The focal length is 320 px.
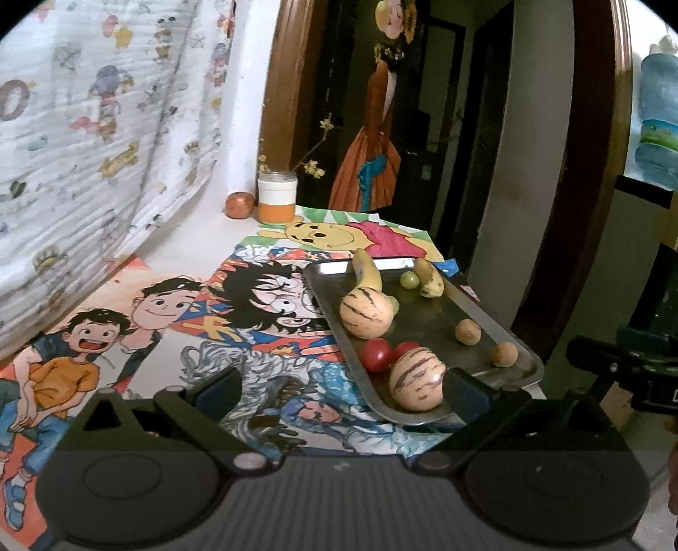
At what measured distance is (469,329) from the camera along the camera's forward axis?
32.6 cm

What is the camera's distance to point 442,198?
8.129 ft

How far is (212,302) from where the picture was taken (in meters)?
0.35

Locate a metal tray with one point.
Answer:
(475, 314)

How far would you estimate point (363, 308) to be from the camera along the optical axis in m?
0.31

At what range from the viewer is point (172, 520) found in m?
0.04

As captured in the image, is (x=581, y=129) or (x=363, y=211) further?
(x=363, y=211)

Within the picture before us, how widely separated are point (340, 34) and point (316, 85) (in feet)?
0.70

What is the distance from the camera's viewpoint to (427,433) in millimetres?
226

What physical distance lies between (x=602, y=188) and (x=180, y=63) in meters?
1.02

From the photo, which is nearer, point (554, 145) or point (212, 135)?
point (212, 135)

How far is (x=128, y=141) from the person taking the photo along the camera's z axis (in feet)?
0.89

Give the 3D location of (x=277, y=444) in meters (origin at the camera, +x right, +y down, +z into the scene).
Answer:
(-0.043, 0.103, 0.194)

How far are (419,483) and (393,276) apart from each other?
1.406 feet

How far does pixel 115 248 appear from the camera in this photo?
312 mm

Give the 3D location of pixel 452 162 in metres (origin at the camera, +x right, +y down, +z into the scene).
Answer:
(0.921, -1.080, 2.333)

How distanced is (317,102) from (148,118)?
0.63 m
